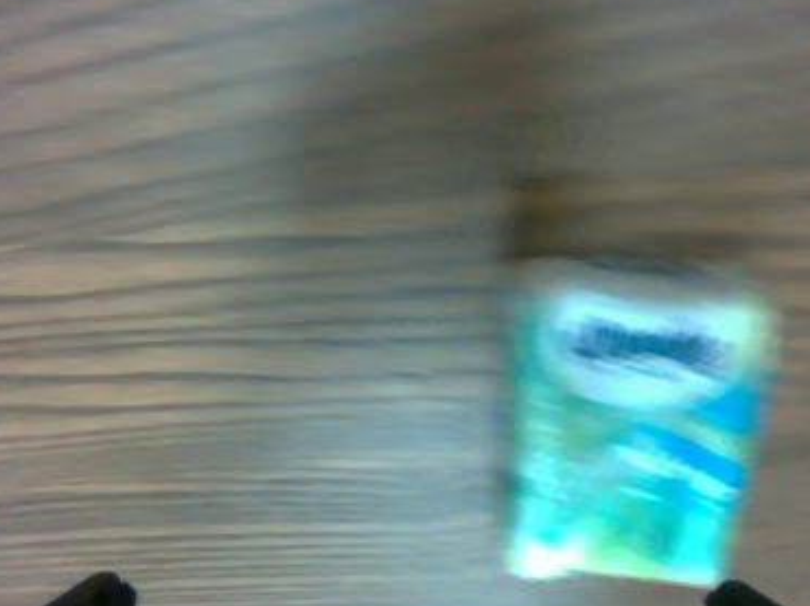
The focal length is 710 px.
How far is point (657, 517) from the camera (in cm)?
15.5
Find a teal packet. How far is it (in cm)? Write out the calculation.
Pixel: (642, 335)
Edges: (515, 416), (758, 426)
Span in the image = sqrt((758 - 515)**2 + (426 - 416)**2) = 243 px
Physical span ~ 5.0 cm
Distance from the camera = focal length * physical span / span in the image = 710 * 5.0 / 243 = 14.6 cm
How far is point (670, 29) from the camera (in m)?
0.14
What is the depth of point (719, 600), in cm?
8.9
